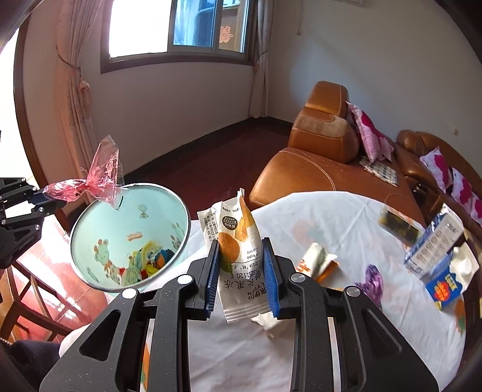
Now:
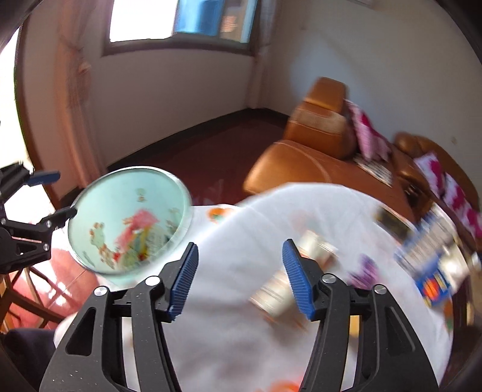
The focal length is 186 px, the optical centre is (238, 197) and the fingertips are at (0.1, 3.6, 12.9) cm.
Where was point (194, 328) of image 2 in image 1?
[195, 347]
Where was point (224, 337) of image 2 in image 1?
[227, 355]
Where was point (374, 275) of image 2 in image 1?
[375, 281]
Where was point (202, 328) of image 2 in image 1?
[204, 346]
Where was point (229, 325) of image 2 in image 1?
[231, 343]
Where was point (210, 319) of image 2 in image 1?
[212, 339]
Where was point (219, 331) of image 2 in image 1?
[222, 349]
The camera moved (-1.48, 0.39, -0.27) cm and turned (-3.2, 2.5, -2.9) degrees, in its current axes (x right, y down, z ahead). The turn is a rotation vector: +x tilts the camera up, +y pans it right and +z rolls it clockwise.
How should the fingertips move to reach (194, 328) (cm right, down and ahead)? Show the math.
Same point in image 1: (195, 347)
Lens distortion: too large to triangulate
Depth by eye ≈ 13.9 cm
Right of the camera ≈ -4.1 cm
Down from the camera ≈ 12.2 cm
From the fingertips = (right, down, depth) - fingertips = (-4.1, 12.2, 13.9) - (0.1, 3.6, 12.9) = (-4.2, 8.6, 1.0) cm
Between the fingers? no
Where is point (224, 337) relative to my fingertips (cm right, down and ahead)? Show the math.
Same point in image 1: (227, 355)
Lens distortion: too large to triangulate
Depth by eye ≈ 14.0 cm
Right of the camera ≈ -1.3 cm
Down from the camera ≈ 13.3 cm
From the fingertips = (right, down, depth) - fingertips = (-1.3, 13.3, 14.0) - (0.1, 3.6, 12.9) = (-1.4, 9.7, 1.1) cm
Between the fingers? no
